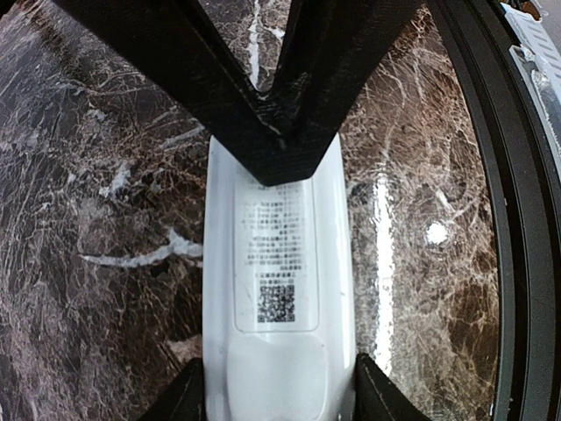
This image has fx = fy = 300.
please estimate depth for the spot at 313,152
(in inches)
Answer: 3 in
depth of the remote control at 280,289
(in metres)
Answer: 0.08 m
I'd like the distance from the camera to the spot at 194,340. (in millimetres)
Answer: 101 mm
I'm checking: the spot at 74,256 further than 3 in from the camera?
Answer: yep
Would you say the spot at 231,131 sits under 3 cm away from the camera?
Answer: nope
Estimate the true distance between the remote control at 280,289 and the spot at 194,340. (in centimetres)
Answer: 4 cm
